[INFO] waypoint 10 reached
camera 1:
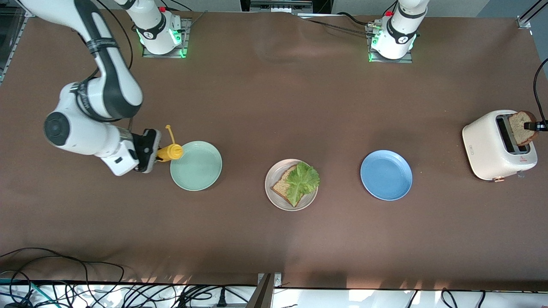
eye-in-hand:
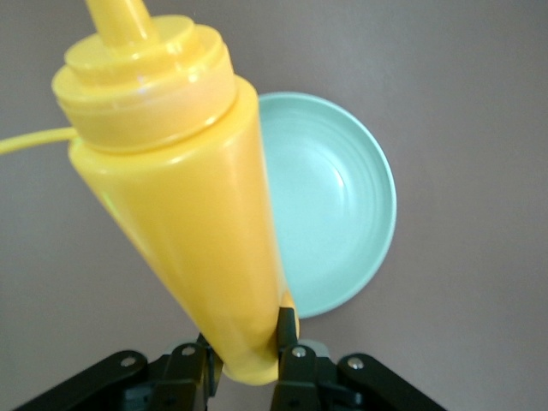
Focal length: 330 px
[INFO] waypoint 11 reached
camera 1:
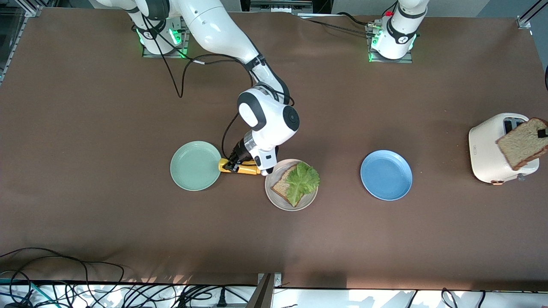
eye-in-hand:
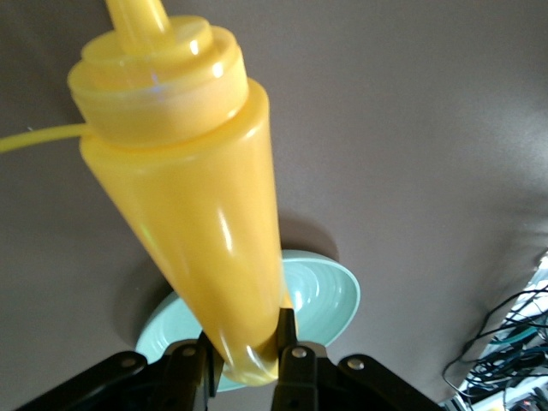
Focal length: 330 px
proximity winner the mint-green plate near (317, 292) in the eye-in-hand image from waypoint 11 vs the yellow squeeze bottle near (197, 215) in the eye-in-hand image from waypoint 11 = The yellow squeeze bottle
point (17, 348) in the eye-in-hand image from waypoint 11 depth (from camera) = 24 cm
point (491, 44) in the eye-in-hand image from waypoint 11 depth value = 21 cm
